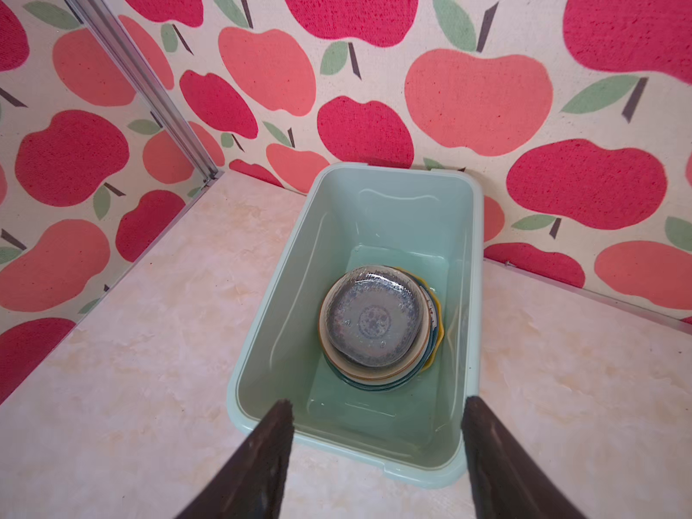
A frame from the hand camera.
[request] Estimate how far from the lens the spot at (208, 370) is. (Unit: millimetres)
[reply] 547
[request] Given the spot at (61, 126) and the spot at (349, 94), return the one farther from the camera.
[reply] spot at (61, 126)
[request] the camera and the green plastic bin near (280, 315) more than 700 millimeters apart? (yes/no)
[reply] No.
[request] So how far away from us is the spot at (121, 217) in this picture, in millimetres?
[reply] 723
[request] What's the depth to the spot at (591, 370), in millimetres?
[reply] 417
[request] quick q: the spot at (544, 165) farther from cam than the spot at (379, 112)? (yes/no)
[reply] No.
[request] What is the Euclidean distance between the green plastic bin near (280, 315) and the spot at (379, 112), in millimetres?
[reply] 319
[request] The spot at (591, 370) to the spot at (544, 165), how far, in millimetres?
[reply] 305
